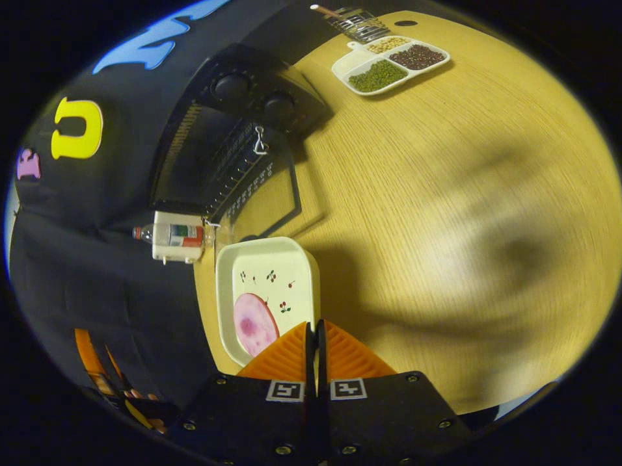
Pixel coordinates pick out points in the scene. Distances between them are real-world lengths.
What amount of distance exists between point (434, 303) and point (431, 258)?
0.044 metres

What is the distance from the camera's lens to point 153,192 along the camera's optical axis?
27.4cm

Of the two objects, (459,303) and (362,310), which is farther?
(362,310)

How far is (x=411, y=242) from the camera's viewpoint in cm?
16.4

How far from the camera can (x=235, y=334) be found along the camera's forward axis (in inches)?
8.47

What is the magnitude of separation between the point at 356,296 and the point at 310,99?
0.868 ft

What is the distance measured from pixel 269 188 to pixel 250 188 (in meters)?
0.037

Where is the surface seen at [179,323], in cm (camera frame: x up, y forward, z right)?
(-52.4, 81.3, -67.6)

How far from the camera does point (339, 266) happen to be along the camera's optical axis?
218mm

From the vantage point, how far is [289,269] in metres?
0.179

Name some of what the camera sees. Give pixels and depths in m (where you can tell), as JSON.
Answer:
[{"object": "wire rack", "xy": [358, 22]}, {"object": "wooden table", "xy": [454, 194], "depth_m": 0.138}, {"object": "oven", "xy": [220, 145]}, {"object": "white square plate", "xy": [269, 275], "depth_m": 0.196}]

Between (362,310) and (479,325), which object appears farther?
(362,310)

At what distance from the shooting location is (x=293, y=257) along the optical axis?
0.583ft

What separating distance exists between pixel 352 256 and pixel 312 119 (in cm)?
20.7

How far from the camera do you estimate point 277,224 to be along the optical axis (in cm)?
22.5

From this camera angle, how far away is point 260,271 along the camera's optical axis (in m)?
0.206

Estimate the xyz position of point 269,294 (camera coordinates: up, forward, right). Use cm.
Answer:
(-6.7, 19.1, -4.0)

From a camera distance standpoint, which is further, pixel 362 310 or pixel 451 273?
pixel 362 310
